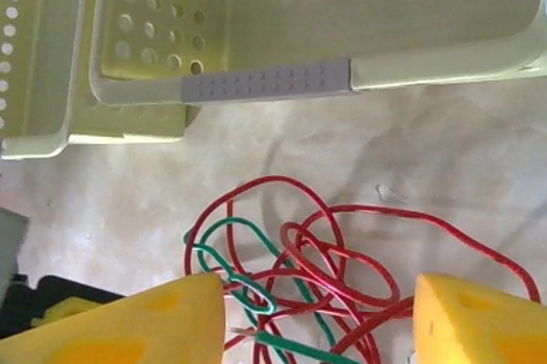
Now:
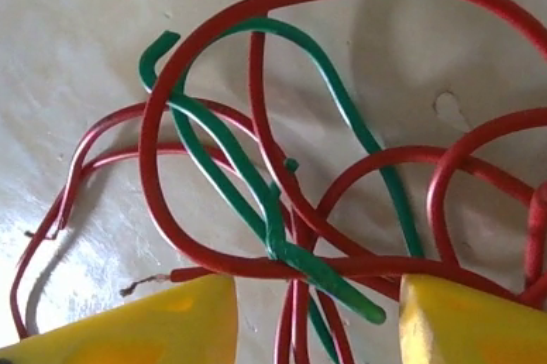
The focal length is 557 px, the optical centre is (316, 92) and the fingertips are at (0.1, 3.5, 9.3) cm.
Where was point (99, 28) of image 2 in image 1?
[161, 223]
